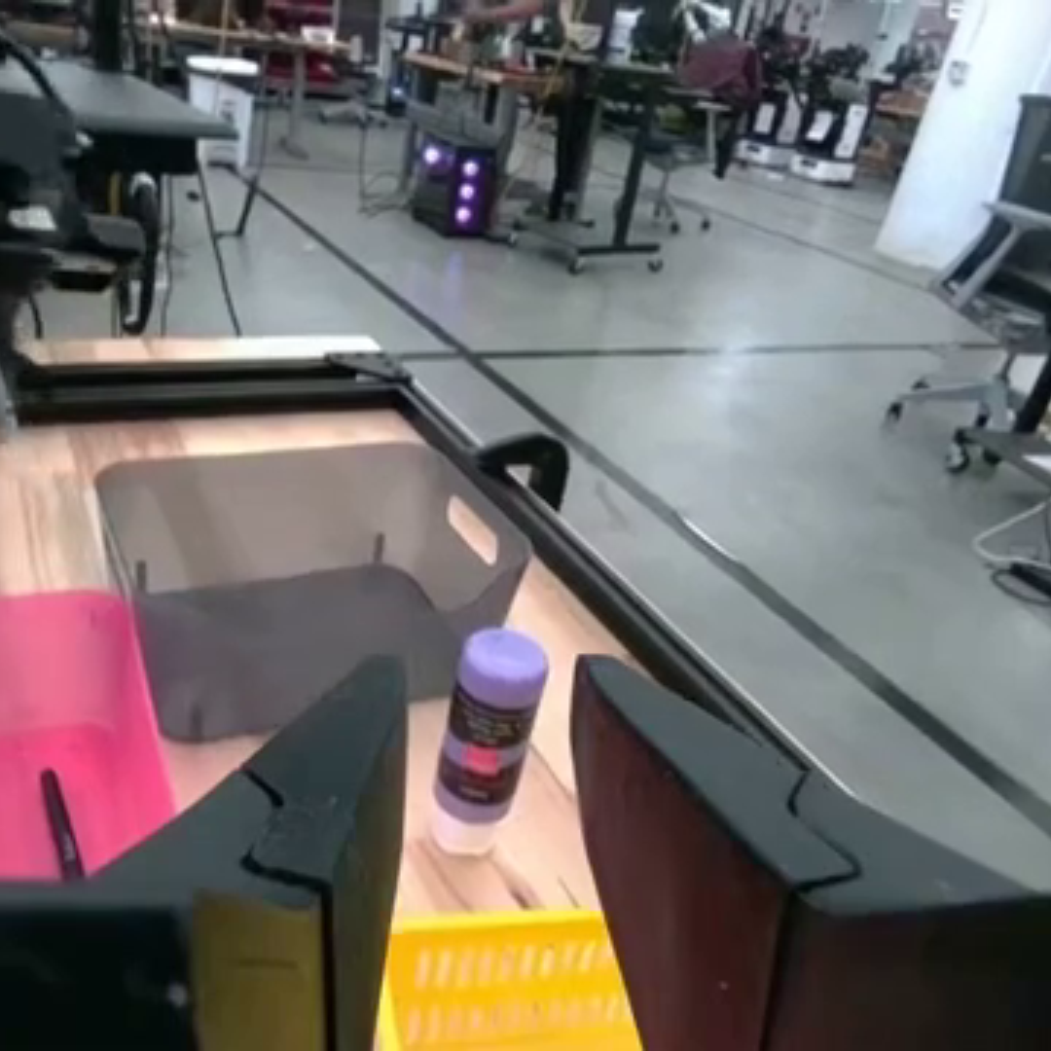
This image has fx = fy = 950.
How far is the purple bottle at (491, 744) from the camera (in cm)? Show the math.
True size ~ 3.1 cm
Edges: (446, 733), (525, 752)
Size in pixels = sqrt((525 - 446)**2 + (752 - 733)**2) = 81 px
Depth = focal length * true size / size in pixels = 950 * 3.1 / 81 = 36.4 cm
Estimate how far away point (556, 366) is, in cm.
362.5
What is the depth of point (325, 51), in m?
5.798
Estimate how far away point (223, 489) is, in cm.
52.5
